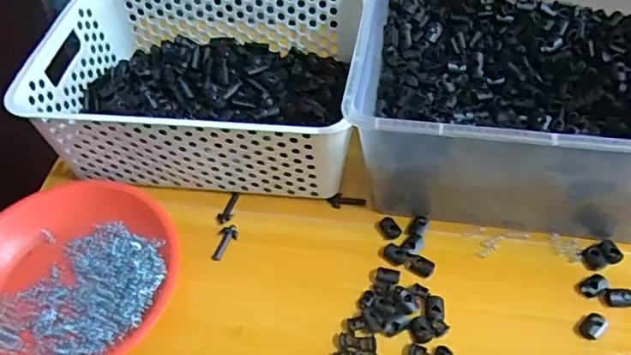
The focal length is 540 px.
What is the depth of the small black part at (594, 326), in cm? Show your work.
Edge pixels: (582, 337), (603, 316)
True span ≈ 2.3 cm
Span in the image = sqrt((603 - 582)^2 + (337 - 316)^2) = 30 px
Depth = focal length * true span / span in the image = 540 * 2.3 / 30 = 41.4 cm
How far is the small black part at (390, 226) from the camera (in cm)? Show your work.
Edge pixels: (382, 219), (397, 237)
True span ≈ 2.2 cm
Span in the image = sqrt((397 - 382)^2 + (237 - 219)^2) = 23 px
Depth = focal length * true span / span in the image = 540 * 2.2 / 23 = 51.7 cm
